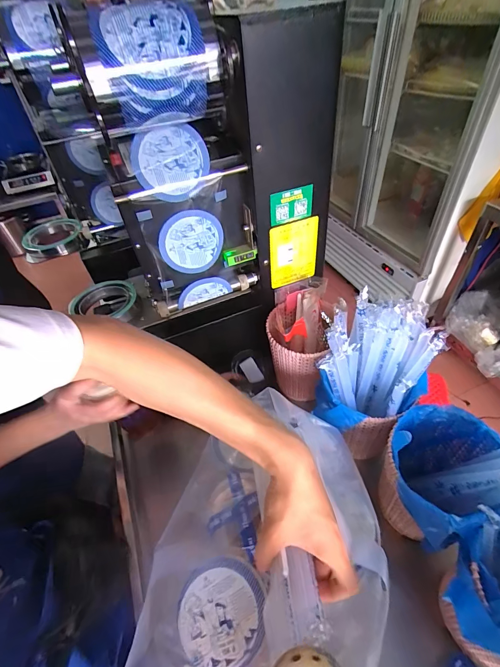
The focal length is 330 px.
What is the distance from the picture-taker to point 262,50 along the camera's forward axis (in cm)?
36.0

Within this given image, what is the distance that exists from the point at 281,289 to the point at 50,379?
1.357 feet

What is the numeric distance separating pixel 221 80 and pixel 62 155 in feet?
1.57

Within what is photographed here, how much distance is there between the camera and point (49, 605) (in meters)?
0.36

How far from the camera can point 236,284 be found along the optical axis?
576mm

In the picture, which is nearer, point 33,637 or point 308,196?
point 33,637

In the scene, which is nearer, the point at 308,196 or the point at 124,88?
the point at 124,88

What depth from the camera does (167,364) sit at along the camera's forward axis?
32.4 cm

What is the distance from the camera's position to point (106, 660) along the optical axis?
1.347 ft

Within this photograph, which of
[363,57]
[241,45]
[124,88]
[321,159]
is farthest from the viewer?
[363,57]

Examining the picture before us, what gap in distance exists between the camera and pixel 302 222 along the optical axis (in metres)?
0.53

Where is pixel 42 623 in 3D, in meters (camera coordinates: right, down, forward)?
(-0.213, 0.298, 0.339)

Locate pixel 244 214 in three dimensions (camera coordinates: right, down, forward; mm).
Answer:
(-8, -181, 500)

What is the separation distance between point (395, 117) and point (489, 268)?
0.88 metres

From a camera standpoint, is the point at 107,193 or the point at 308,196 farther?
the point at 107,193

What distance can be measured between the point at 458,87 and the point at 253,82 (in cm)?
164.5

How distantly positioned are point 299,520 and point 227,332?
372mm

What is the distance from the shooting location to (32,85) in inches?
20.83

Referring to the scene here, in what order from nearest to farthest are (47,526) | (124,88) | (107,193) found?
(124,88) → (47,526) → (107,193)

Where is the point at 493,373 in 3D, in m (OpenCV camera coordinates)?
(1.038, 0.172, 1.406)

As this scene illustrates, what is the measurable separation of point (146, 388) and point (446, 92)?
74.45 inches

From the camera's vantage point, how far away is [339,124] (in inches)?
89.26

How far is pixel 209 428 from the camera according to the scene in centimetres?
33.2
